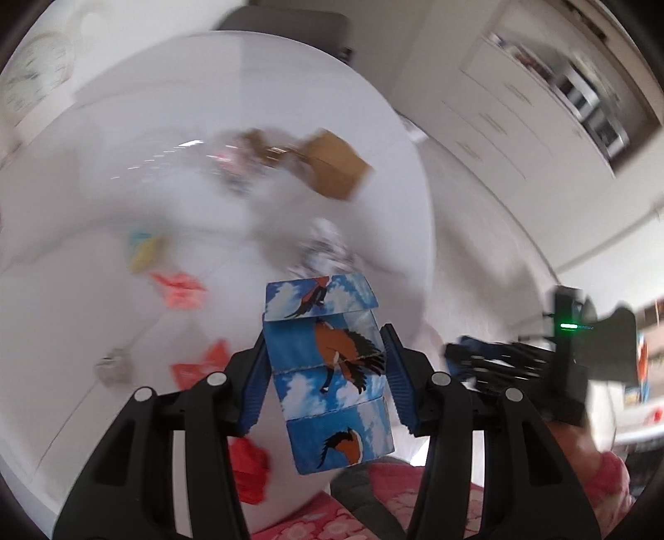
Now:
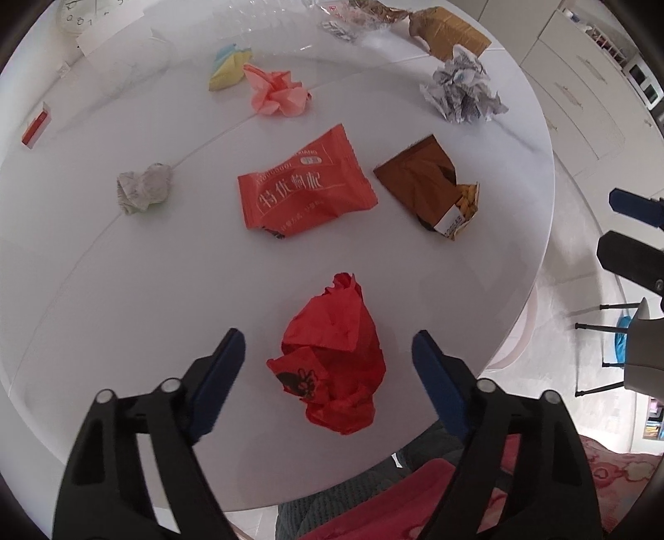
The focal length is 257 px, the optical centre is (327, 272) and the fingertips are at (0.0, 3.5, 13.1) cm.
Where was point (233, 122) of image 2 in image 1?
[156, 312]
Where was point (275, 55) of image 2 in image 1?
[179, 227]
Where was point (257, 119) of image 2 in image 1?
[173, 311]
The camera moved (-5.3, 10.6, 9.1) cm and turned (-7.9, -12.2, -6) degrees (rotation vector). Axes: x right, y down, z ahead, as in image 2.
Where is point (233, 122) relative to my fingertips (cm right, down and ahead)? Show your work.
In image 1: (156, 312)
Lens distortion: too large to triangulate
Estimated depth ≈ 16.0 cm
Right of the camera ≈ -7.1 cm
Down from the camera ≈ -11.3 cm
Offset = (right, down, depth) - fingertips = (-7.1, -11.3, 16.0) - (0.0, 3.5, 13.1) = (-7.1, -14.8, 2.9) cm
Between the fingers? no
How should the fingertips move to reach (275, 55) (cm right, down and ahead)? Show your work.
In image 1: (179, 227)
Lens distortion: too large to triangulate
Estimated depth ≈ 18.0 cm
Right of the camera ≈ -5.1 cm
Down from the camera ≈ -21.3 cm
Offset = (right, down, depth) - fingertips = (-5.1, -21.3, 18.0) - (0.0, 3.5, 13.1) = (-5.1, -24.8, 4.9) cm
Between the fingers? no
